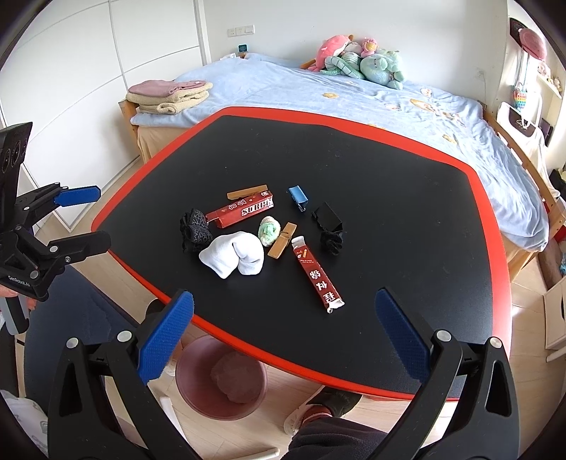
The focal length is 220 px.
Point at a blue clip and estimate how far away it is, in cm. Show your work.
Position in the image: (297, 198)
Edges: (292, 187), (306, 208)
Span in the image = sqrt((306 - 292)^2 + (208 - 187)^2) = 25 px
Actual span: about 3.4 cm
Depth = focal length * actual span / span in the image = 220 * 3.4 / 25 = 29.9 cm
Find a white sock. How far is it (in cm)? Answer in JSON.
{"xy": [234, 257], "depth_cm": 21.6}
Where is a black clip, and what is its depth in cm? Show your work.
Position in the image: (329, 217)
Edges: (320, 231), (342, 225)
Span in the image = sqrt((342 - 320)^2 + (231 - 225)^2) = 23 px
Actual span: about 2.9 cm
Depth = focal length * actual span / span in the image = 220 * 2.9 / 23 = 27.7 cm
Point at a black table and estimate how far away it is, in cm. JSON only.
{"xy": [389, 184], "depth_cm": 32.4}
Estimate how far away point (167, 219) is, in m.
0.294
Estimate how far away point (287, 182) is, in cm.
32.9
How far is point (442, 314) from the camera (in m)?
0.188
